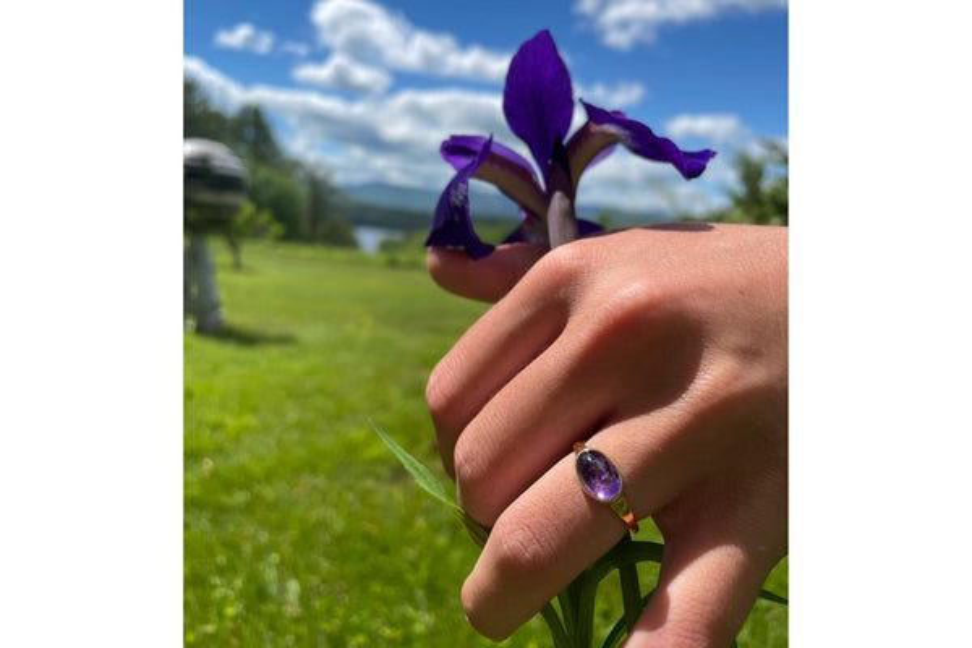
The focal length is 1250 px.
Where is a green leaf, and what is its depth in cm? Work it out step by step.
Position in the image: (431, 485)
Endpoints: (368, 422), (485, 543)
Span in the image = sqrt((485 - 368)^2 + (543 - 422)^2) = 168 px
Physical span ≈ 3.6 cm
Depth = focal length * physical span / span in the image = 1250 * 3.6 / 168 = 26.8 cm
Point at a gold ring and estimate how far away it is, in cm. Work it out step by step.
Position in the image: (603, 481)
Endpoints: (575, 443), (637, 532)
Span in the image = sqrt((637 - 575)^2 + (532 - 443)^2) = 108 px
Physical span ≈ 2.0 cm
Depth = focal length * physical span / span in the image = 1250 * 2.0 / 108 = 23.1 cm
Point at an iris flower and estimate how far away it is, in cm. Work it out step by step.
Position in the image: (549, 153)
Endpoints: (426, 240), (621, 114)
Span in the image = sqrt((621 - 426)^2 + (240 - 114)^2) = 232 px
Physical span ≈ 5.0 cm
Depth = focal length * physical span / span in the image = 1250 * 5.0 / 232 = 26.9 cm
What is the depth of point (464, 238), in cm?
27.0
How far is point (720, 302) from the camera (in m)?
0.24
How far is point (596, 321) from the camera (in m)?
0.24
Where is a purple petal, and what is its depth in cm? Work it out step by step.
Position in the image: (538, 96)
Endpoints: (537, 34), (543, 169)
Span in the image = sqrt((543 - 537)^2 + (169 - 34)^2) = 135 px
Physical span ≈ 2.9 cm
Depth = focal length * physical span / span in the image = 1250 * 2.9 / 135 = 26.9 cm
